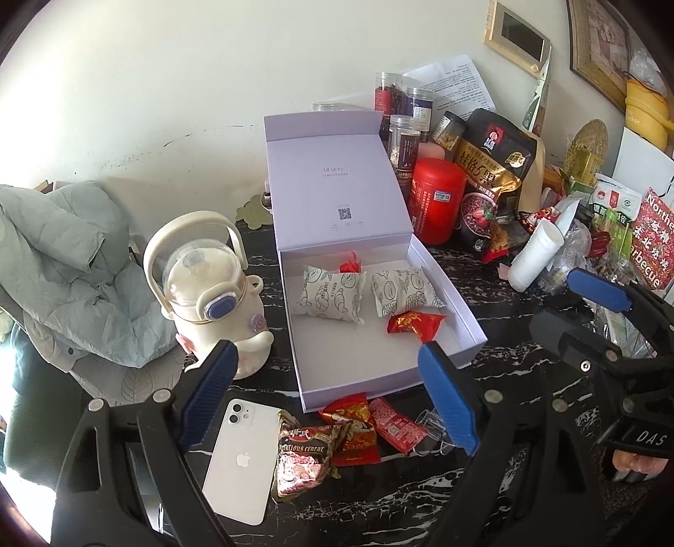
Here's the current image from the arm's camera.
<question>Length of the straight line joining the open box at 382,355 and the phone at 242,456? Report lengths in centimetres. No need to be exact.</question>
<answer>About 21 cm</answer>
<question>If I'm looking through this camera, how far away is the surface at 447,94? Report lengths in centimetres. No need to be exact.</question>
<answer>About 45 cm</answer>
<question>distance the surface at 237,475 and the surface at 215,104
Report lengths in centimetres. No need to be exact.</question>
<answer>About 70 cm</answer>
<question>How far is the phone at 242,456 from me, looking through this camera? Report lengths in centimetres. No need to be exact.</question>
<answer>About 21 cm</answer>
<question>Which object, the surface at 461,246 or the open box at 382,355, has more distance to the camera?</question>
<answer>The surface at 461,246</answer>
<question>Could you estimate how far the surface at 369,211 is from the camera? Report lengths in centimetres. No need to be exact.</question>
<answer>About 42 cm</answer>
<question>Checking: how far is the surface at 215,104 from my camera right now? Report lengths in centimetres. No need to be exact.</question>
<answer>About 48 cm</answer>
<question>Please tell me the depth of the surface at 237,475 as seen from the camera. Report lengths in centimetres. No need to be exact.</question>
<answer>About 19 cm</answer>
